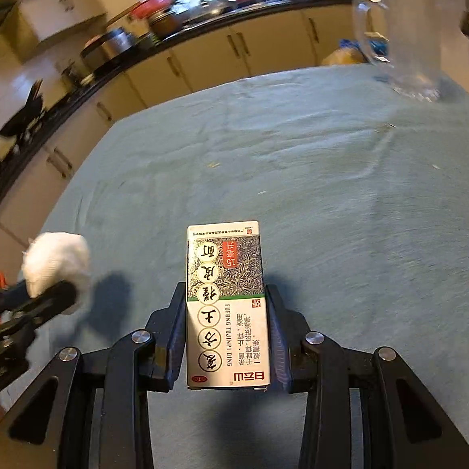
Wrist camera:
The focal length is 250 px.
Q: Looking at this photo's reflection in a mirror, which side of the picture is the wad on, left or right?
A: right
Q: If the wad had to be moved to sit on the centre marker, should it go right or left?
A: right
